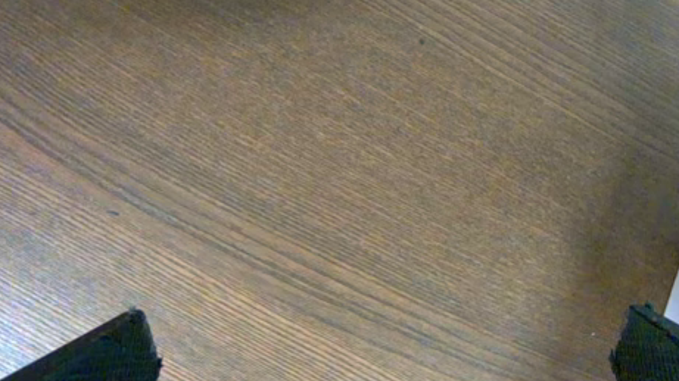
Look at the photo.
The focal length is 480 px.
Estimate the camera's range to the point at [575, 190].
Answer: About 10.4in.
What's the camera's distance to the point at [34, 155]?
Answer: About 10.6in from the camera.
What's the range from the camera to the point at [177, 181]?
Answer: Close to 10.5in.
